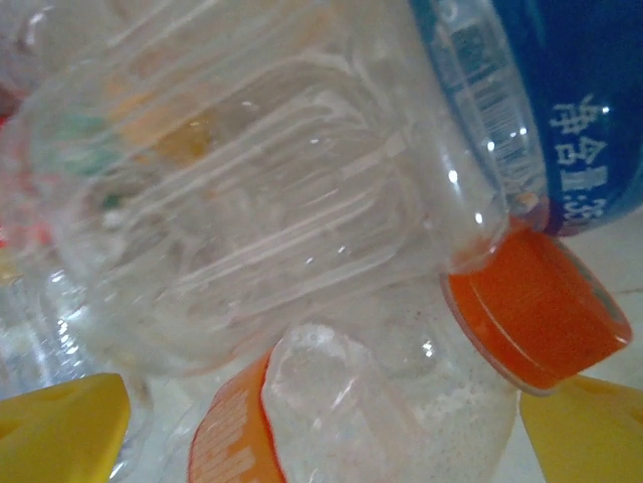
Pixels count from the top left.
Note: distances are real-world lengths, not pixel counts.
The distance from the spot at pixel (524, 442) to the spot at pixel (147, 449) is 21.0 cm.
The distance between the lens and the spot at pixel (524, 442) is 11.6 cm.
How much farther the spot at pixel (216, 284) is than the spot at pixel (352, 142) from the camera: 4.0 cm.
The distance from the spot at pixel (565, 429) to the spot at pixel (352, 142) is 9.5 cm.
